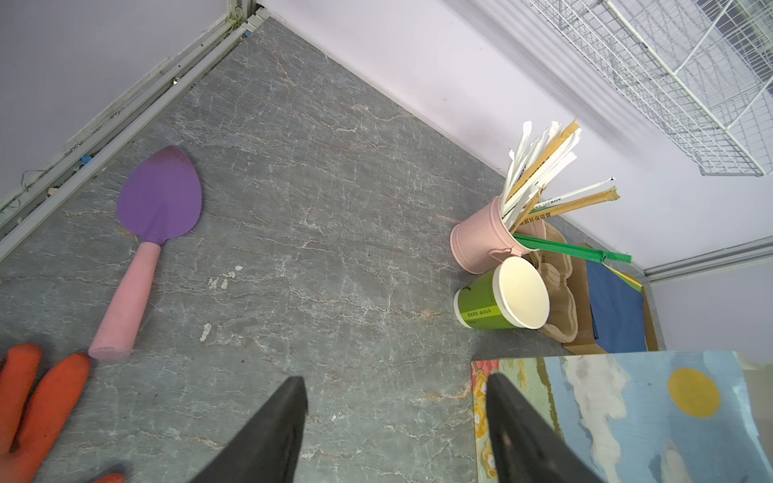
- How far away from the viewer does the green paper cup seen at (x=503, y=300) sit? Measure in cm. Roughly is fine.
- 33 centimeters
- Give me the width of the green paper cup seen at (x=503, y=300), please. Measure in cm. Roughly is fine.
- 8 centimeters
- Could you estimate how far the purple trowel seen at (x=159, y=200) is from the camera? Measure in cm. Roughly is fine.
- 30 centimeters
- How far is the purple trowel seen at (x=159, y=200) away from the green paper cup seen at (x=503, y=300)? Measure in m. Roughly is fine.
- 0.41 meters
